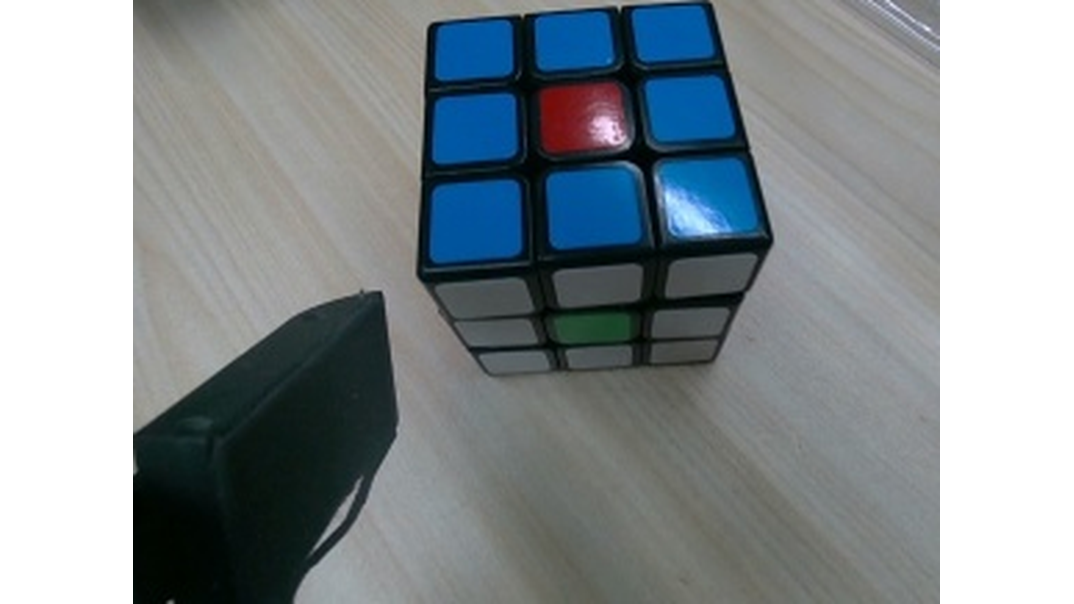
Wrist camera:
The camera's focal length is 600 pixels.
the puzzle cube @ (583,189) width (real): 2.2 in
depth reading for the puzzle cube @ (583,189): 3.8 in
